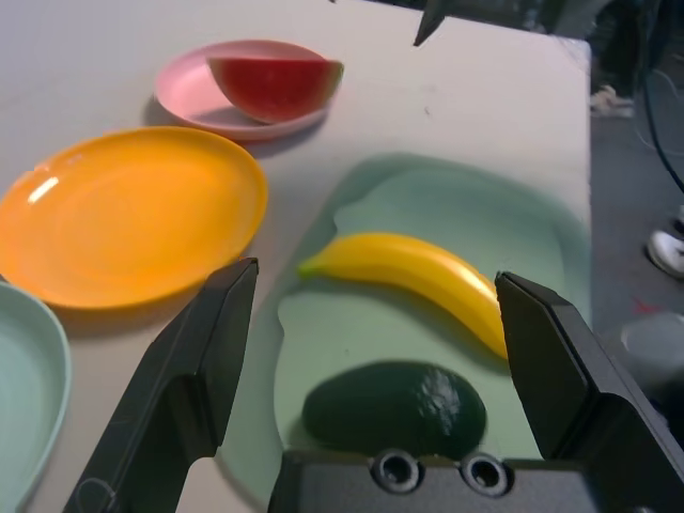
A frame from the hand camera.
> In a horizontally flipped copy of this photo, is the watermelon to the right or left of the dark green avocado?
right
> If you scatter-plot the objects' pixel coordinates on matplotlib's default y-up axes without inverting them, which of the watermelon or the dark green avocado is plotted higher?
the dark green avocado
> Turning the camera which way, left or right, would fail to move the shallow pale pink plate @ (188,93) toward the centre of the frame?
right
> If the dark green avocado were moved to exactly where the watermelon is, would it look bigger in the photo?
no
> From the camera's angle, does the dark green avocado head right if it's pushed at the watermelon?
no
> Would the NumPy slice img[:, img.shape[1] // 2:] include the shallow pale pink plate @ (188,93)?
no
